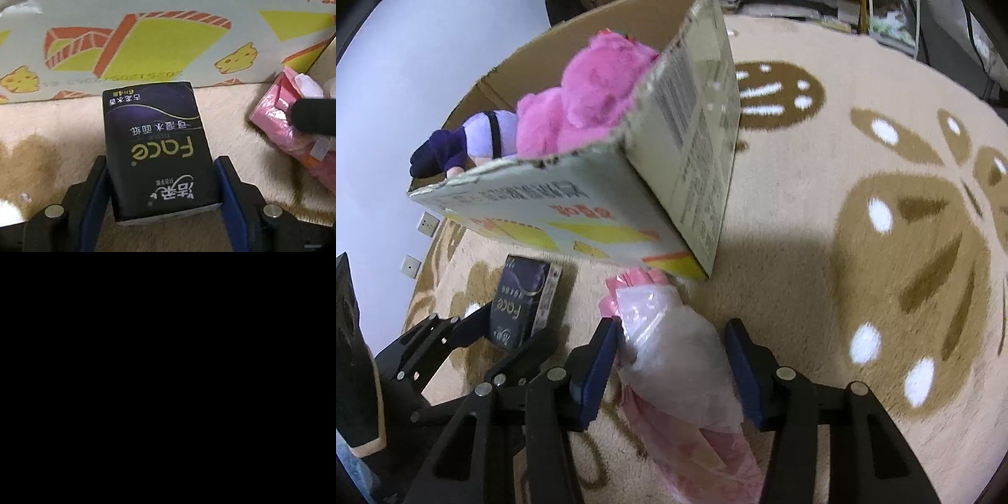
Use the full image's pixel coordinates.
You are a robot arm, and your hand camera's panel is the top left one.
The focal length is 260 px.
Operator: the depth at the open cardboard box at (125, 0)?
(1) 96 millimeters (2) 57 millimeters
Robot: (1)
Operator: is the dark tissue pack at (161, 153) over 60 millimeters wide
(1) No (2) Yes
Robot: (1)
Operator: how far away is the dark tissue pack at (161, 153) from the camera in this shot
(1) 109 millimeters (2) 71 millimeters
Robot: (1)
